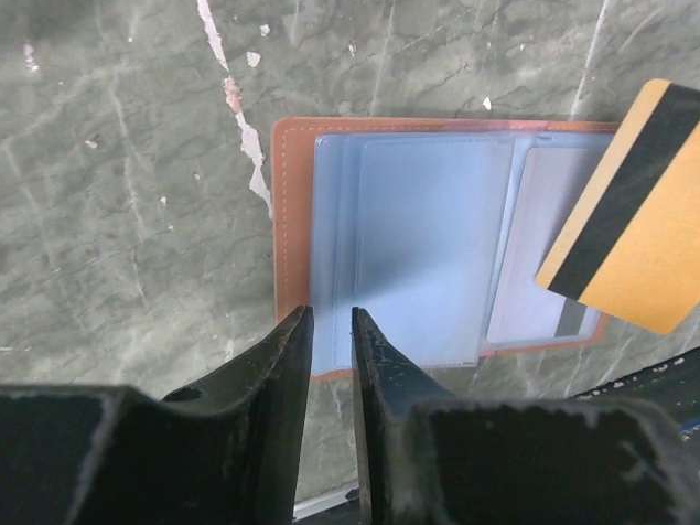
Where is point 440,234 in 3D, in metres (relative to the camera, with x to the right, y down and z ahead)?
(0.034, -0.011, 0.164)

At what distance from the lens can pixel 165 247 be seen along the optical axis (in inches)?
5.72

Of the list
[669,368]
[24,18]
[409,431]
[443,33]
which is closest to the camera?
[409,431]

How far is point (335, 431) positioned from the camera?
20.0 cm

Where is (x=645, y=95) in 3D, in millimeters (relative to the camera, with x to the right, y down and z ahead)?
(90, -51, 131)

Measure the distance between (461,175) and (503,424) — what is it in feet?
0.440

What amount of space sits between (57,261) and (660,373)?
0.298 m

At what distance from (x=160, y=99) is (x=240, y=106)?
23mm

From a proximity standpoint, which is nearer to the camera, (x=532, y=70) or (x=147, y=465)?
(x=147, y=465)

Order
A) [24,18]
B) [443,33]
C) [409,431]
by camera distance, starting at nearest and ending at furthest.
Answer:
1. [409,431]
2. [24,18]
3. [443,33]

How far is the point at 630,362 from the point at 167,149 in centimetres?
24.8

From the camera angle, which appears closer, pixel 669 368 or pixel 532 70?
pixel 532 70

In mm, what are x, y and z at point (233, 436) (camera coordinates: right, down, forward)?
(-13, 19, 47)

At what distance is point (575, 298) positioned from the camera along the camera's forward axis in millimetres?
178

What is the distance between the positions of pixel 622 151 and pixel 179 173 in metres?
0.145

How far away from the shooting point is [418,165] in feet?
0.499

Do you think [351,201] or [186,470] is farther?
[351,201]

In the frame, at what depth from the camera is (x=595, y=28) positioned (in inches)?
5.97

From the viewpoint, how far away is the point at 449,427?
0.108 feet

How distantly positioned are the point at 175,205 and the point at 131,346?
0.187ft

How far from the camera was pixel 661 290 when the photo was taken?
159 millimetres

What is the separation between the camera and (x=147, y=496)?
0.035 m

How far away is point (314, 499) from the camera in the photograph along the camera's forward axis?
0.706 feet
